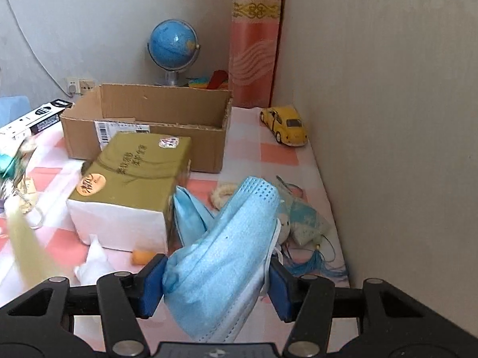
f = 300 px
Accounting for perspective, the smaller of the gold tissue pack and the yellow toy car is the yellow toy car.
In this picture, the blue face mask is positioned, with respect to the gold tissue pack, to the right.
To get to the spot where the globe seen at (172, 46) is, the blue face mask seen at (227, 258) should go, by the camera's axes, 18.3cm left, 60.0cm up and 92.8cm forward.
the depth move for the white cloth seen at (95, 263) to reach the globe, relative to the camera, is farther
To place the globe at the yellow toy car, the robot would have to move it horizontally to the right in the image.
